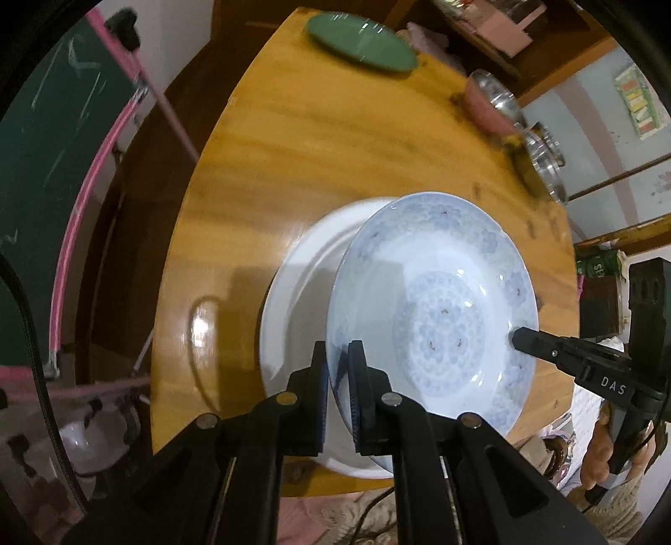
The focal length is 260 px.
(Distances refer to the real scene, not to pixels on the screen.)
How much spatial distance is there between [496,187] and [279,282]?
1.045ft

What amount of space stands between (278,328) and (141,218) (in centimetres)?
88.8

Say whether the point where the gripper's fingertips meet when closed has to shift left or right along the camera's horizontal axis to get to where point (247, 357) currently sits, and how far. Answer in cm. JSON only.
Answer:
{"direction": "left", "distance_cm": 5.9}

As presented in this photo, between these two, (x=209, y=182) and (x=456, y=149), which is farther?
(x=456, y=149)

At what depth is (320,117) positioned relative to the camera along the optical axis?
0.695 ft

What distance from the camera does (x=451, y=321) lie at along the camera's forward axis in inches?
6.49

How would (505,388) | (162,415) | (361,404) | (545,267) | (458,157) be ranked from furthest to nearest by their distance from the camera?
(545,267)
(458,157)
(505,388)
(162,415)
(361,404)

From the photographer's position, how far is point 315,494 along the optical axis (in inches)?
6.31

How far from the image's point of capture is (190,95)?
0.811m

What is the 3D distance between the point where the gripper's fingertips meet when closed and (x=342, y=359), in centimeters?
1.4

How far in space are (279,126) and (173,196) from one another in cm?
78.8

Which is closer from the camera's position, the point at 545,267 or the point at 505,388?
the point at 505,388

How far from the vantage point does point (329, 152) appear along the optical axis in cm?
20.8

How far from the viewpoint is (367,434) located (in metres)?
0.067

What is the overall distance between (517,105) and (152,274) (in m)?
1.050

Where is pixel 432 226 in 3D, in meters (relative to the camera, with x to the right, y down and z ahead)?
(0.065, -0.038, 0.159)

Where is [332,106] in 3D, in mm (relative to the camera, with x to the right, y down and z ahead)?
(-1, -183, 219)

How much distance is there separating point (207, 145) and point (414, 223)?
0.575ft

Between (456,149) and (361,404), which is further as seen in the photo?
(456,149)

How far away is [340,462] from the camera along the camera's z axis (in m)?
0.154

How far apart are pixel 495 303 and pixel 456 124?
10.67 inches

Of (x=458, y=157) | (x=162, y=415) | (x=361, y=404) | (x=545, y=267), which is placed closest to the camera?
(x=361, y=404)

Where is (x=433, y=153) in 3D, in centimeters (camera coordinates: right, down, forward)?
(11.5, -15.0, 25.3)

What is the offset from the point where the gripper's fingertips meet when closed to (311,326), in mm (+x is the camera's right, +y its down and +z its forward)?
(-14, -8, 36)

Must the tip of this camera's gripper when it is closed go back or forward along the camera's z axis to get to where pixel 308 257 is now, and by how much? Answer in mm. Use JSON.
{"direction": "forward", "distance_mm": 37}

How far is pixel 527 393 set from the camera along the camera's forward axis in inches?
5.75

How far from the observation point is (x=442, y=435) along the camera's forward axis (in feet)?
0.219
